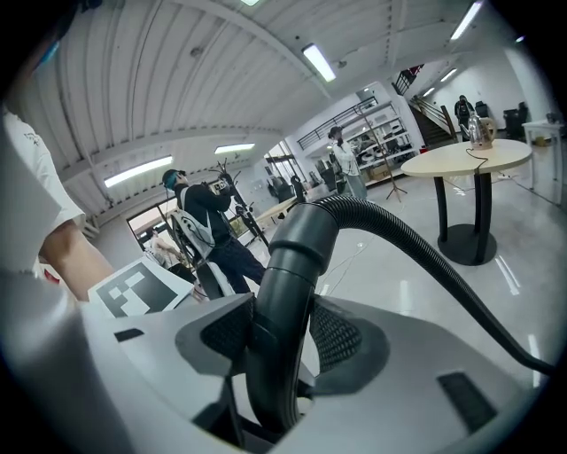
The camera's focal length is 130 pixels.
Checking point (370,297) against the black hose cuff seen at (285,266), the farther from the camera turns out to be point (370,297).
The depth of point (288,120) is 3.39 m.
In the comparison between point (201,134) and point (364,152), the closer to the camera is point (201,134).
The camera is separated from point (244,119) by 2.50 m.
The camera is separated from point (267,140) by 3.79 m.
The segment joining point (267,140) and the black hose cuff seen at (285,266) has a length of 4.68 m.
Looking through the camera, point (303,312) is about 0.09 m away.
